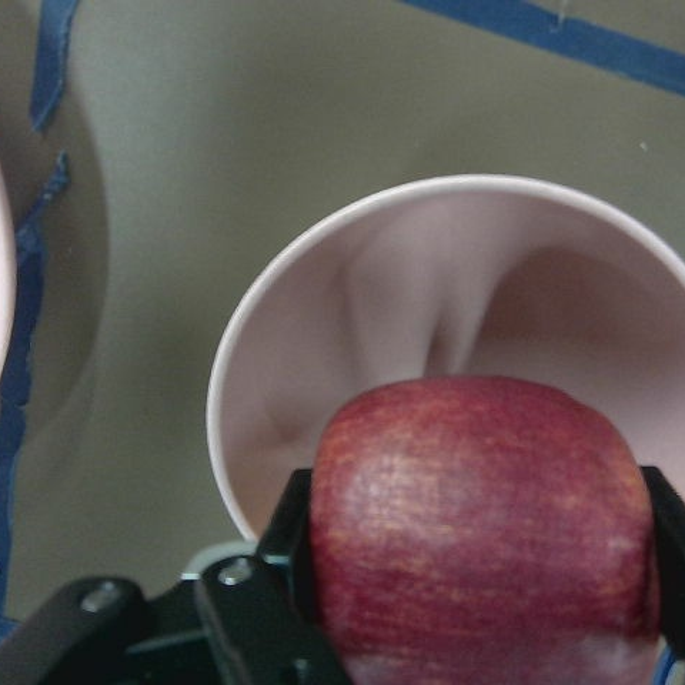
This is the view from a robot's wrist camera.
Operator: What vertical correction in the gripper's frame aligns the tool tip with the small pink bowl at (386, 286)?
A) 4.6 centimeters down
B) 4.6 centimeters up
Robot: B)
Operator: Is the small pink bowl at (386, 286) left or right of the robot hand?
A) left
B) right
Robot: A)
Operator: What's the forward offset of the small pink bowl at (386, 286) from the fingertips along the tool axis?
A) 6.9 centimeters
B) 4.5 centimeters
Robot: B)
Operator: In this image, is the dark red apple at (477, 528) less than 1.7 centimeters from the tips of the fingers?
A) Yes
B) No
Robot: B)
